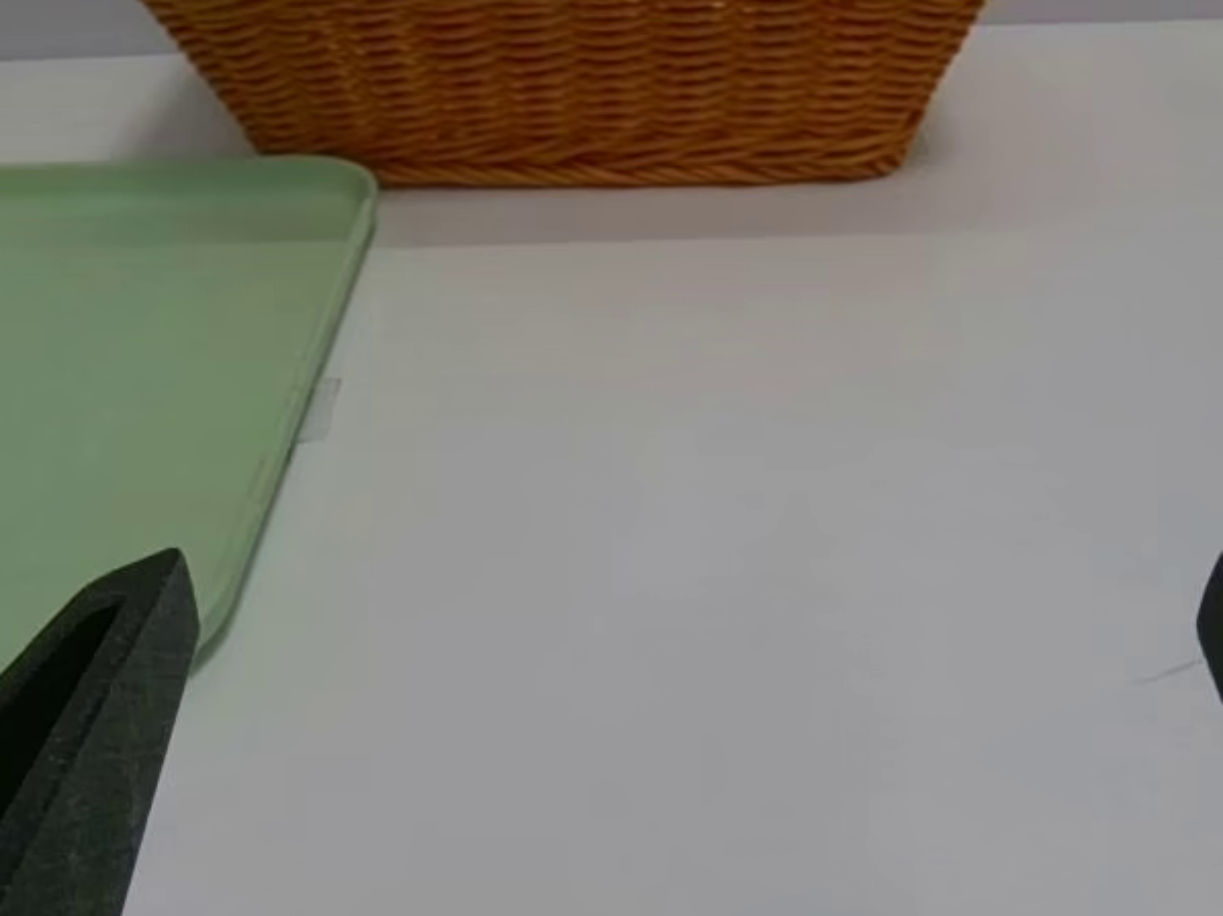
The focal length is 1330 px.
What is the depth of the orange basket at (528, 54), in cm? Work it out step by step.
Physical span ≈ 24.5 cm
Edges: (178, 44), (960, 44)
Span in the image = 960 - 178 = 782 px
Depth = focal length × physical span / span in the image = 1330 × 24.5 / 782 = 41.7 cm
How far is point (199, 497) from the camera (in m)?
0.327
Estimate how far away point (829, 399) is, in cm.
35.0
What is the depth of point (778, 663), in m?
0.275
